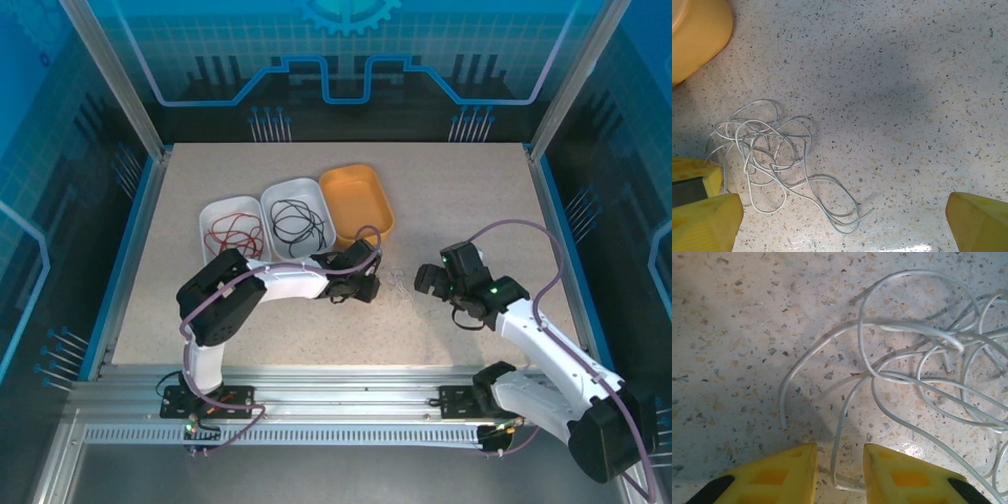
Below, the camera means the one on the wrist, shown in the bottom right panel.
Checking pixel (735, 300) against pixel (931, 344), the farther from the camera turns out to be pixel (931, 344).
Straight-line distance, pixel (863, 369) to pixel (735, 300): 2.5 inches.
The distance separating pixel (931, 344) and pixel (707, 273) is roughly 4.1 inches.
